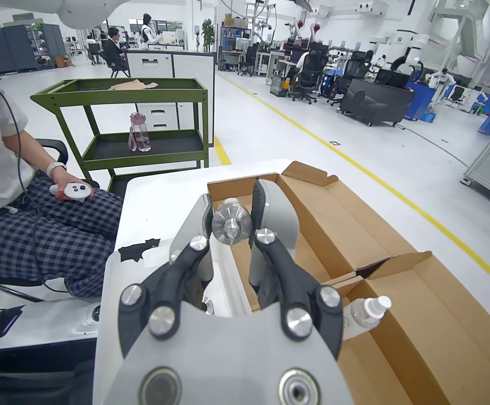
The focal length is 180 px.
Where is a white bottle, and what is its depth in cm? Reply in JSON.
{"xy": [363, 314], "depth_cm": 23.4}
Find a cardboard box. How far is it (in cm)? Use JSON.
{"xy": [409, 346], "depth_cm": 24.1}
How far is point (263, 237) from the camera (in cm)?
8.9
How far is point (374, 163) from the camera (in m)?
2.12
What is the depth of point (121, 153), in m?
1.03
